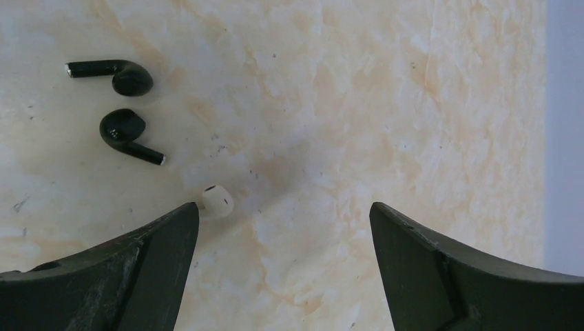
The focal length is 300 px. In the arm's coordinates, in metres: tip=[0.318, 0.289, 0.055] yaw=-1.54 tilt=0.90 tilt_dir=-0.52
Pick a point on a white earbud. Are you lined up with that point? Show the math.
White earbud: pixel (215, 208)
Going straight down, the gripper lands at: (251, 194)
Gap right in the image ≈ -0.022 m
Gap up in the image ≈ -0.005 m
Image right, in the arm's axes = (cos(yaw), sin(yaw)) = (cos(-1.54), sin(-1.54)) = (0.031, -1.000)
Image up, in the arm's axes = (-sin(yaw), cos(yaw)) = (1.000, 0.031)
Move = gap right × image right + gap up × image up = -0.022 × (0.031, -1.000) + (-0.005) × (1.000, 0.031) = (-0.006, 0.022) m
Target = tip + move = (0.318, 0.289) + (-0.006, 0.022) = (0.312, 0.311) m
Distance to move = √((-0.006)² + 0.022²) = 0.023 m
Lined up (within 0.02 m)? 0.023 ≥ 0.02, so no
